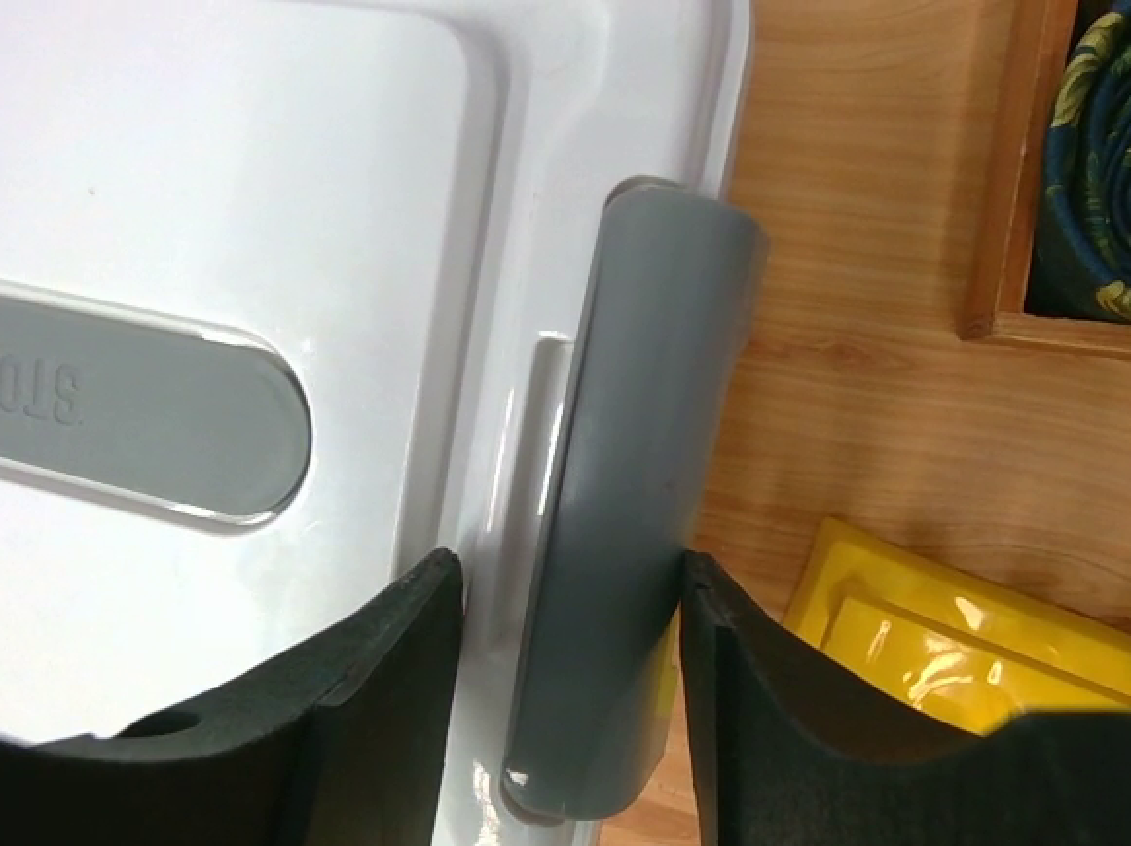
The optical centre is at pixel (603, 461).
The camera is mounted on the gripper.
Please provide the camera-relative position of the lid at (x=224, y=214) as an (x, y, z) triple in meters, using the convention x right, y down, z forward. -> (-0.066, -0.043, 0.146)
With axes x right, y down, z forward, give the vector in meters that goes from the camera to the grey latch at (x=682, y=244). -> (0.012, -0.033, 0.127)
